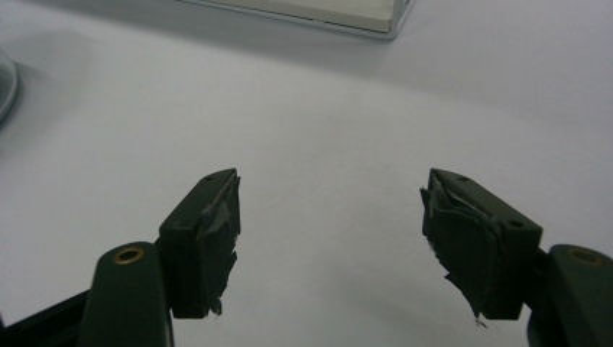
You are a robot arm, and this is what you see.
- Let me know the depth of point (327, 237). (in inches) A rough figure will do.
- The camera is 6 in from point (327, 237).
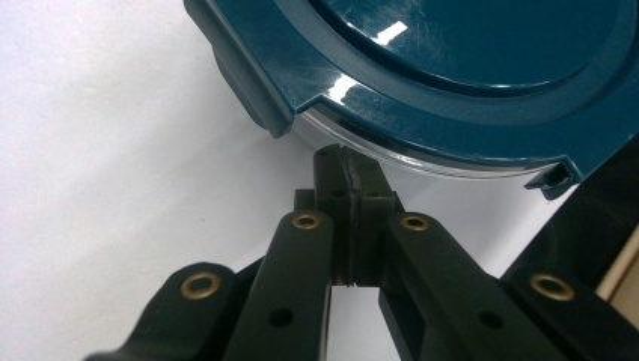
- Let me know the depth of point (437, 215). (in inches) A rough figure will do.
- The camera is 6 in from point (437, 215).
